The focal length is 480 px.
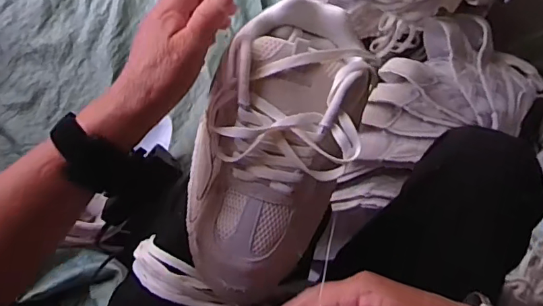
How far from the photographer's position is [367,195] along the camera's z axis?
0.732 metres

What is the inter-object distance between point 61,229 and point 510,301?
0.705 m

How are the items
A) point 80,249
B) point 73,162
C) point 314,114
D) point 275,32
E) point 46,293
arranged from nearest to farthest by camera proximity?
1. point 73,162
2. point 314,114
3. point 275,32
4. point 46,293
5. point 80,249

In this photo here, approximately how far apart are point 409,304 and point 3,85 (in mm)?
834

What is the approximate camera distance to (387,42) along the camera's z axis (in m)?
0.867

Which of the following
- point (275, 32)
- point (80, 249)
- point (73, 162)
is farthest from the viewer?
point (80, 249)

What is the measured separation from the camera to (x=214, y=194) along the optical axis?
40.9 centimetres

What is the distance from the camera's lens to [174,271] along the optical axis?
0.446m

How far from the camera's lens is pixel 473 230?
469mm

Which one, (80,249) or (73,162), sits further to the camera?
(80,249)

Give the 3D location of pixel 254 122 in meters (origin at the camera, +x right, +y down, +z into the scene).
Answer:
(-0.013, -0.024, 0.375)

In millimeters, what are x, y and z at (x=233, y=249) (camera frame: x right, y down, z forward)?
(-31, 78, 387)

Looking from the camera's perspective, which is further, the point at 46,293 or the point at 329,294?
the point at 46,293

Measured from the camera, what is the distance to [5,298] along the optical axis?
0.325m

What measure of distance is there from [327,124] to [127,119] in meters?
0.148

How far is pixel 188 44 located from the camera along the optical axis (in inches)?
13.61

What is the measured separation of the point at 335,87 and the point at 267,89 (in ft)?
0.176

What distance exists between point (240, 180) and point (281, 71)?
3.71 inches

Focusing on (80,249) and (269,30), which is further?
(80,249)

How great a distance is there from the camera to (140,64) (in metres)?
0.347

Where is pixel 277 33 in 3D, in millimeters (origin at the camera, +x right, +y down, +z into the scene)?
(5, -104, 414)

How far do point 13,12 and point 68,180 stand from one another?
0.728 m

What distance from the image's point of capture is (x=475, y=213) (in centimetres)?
46.6
